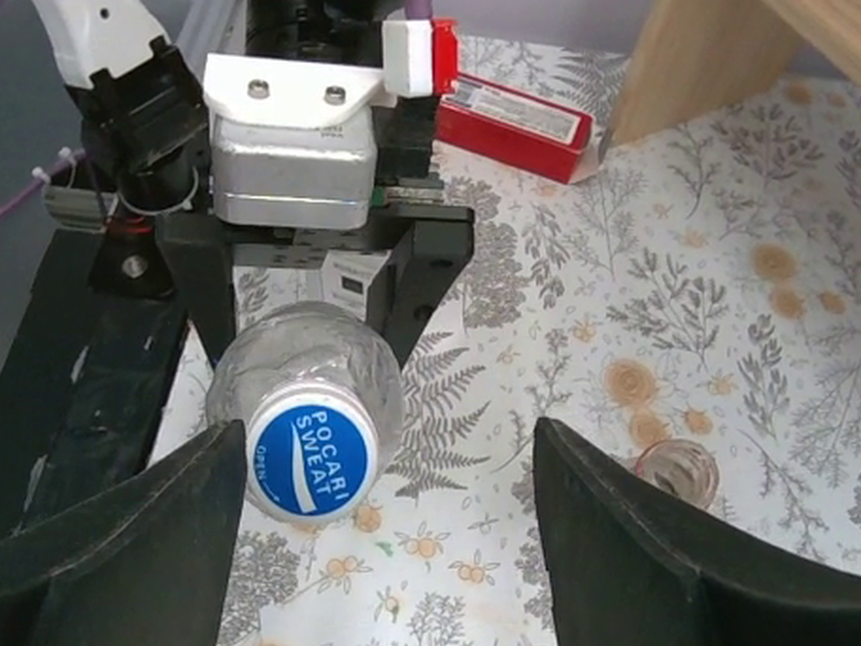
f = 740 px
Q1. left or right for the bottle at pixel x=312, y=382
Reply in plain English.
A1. Aligning the TCP with the bottle at pixel x=312, y=382 requires a shift to the left.

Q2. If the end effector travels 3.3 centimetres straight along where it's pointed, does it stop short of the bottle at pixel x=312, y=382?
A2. Nope.

